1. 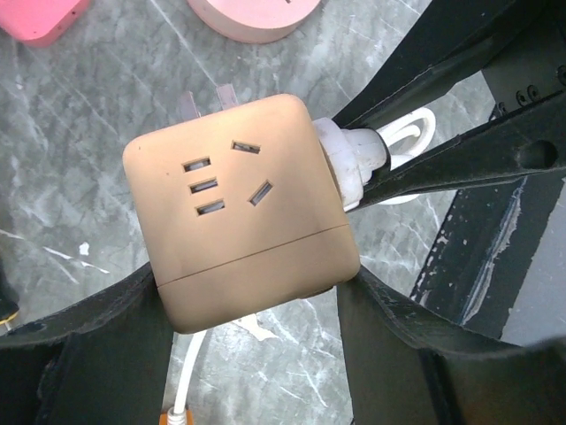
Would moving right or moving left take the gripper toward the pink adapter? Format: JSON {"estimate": "left"}
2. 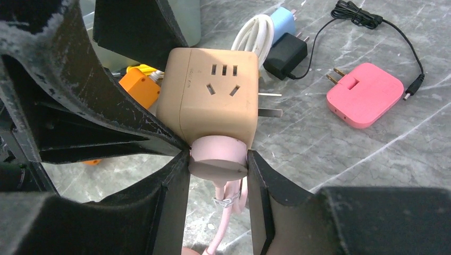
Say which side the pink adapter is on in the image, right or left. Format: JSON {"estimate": "right"}
